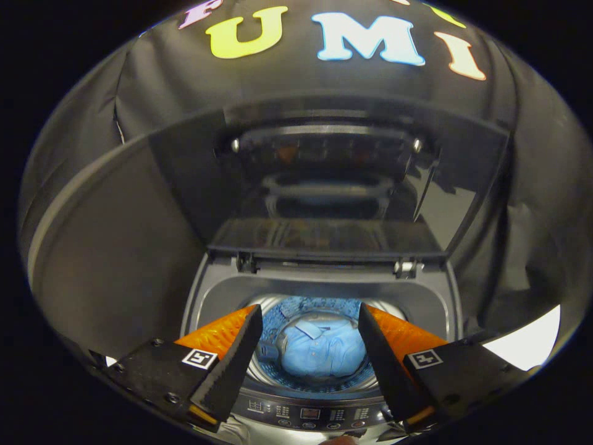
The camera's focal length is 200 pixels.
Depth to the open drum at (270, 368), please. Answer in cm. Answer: Looks like 22.0 centimetres.
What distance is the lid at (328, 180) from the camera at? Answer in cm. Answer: About 19.0 centimetres from the camera.
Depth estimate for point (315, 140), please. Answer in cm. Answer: Around 16.2 centimetres.
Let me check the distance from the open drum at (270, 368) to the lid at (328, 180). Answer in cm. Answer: roughly 30.1 centimetres
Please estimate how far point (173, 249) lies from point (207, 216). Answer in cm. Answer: Estimated: 7.7 centimetres.
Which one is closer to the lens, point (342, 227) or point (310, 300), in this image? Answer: It's point (342, 227).
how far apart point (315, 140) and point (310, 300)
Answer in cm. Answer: Straight line: 26.1 centimetres.
